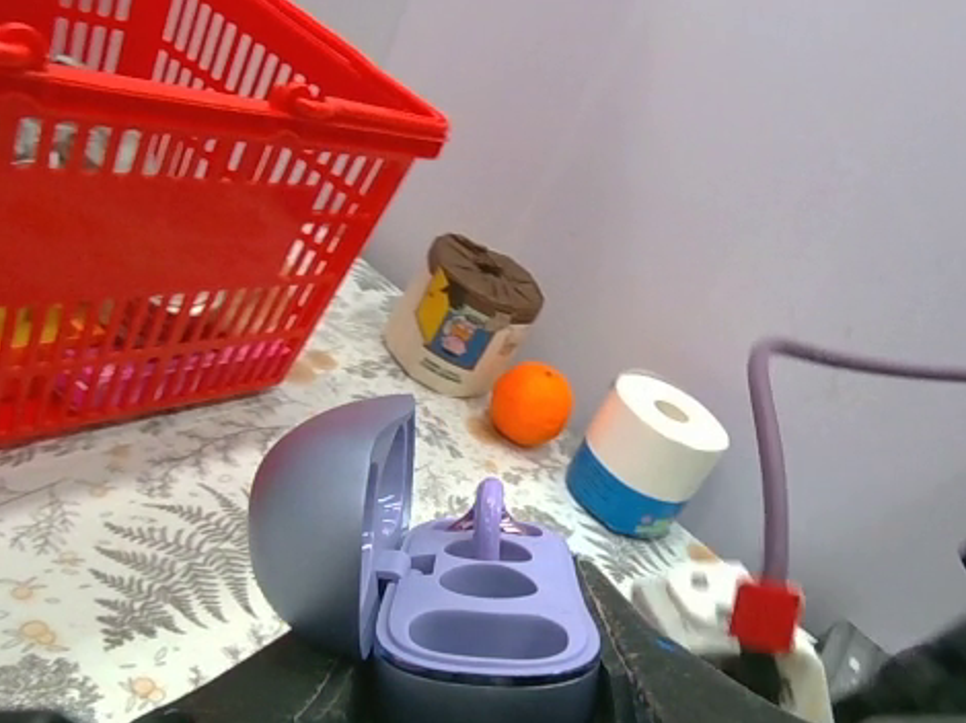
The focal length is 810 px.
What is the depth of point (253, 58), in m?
0.592
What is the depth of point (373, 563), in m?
0.102
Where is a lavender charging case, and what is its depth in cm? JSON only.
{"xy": [465, 617], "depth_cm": 9.7}
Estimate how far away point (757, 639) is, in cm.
23.2
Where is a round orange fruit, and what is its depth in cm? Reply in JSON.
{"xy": [531, 395], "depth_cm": 72.3}
